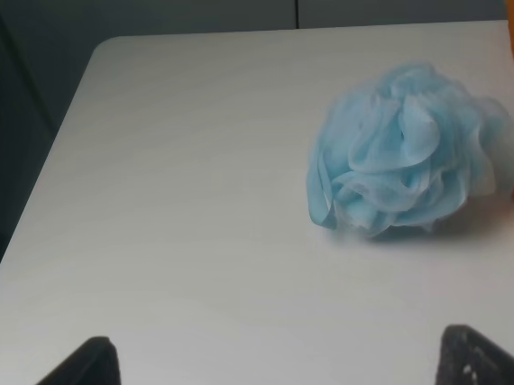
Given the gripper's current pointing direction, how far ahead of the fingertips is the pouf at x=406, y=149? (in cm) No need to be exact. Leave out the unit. 27
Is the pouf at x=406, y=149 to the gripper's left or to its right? right
